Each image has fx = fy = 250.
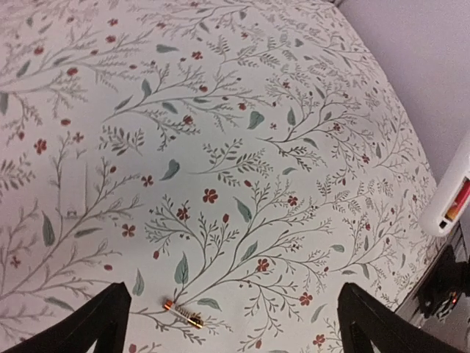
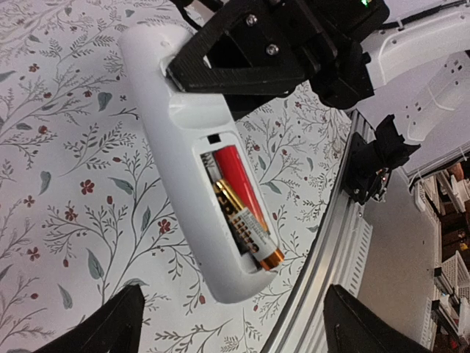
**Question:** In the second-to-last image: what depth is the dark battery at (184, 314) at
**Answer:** About 8.6 in

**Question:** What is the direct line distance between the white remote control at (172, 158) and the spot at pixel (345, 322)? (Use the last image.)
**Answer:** About 3.5 in

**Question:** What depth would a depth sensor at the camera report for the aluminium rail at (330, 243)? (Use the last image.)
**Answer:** About 14.8 in

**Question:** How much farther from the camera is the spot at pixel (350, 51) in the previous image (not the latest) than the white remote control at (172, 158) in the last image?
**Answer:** 15.8 in

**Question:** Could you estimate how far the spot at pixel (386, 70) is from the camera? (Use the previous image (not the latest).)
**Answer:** About 22.6 in

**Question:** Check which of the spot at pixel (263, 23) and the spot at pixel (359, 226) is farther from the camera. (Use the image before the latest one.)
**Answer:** The spot at pixel (263, 23)

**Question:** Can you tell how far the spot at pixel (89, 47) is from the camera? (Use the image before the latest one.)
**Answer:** About 10.7 in

